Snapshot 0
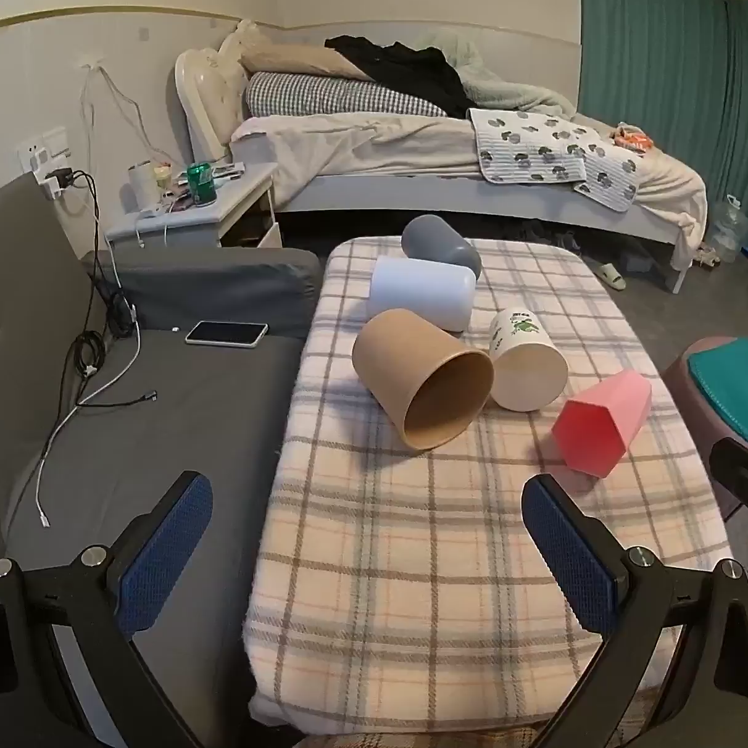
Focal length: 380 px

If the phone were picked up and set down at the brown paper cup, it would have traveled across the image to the right.
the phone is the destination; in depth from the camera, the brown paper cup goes farther
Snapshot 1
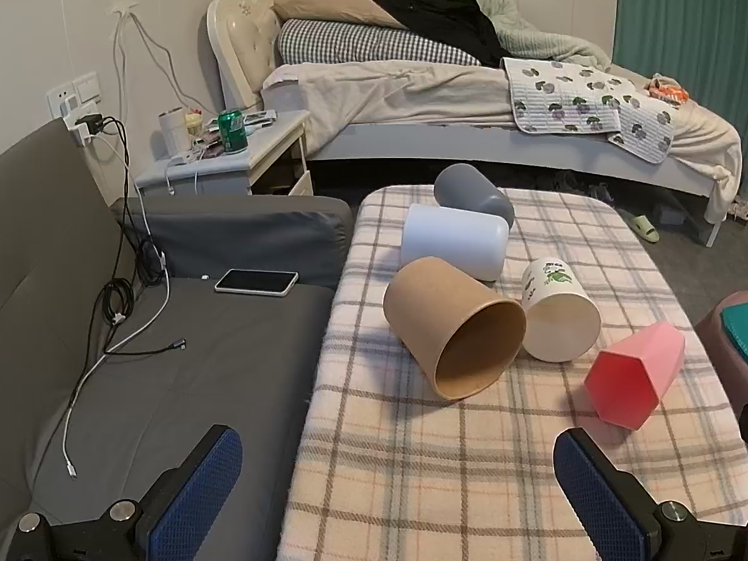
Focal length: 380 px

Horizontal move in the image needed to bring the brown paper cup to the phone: left.
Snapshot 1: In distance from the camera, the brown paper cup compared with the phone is closer.
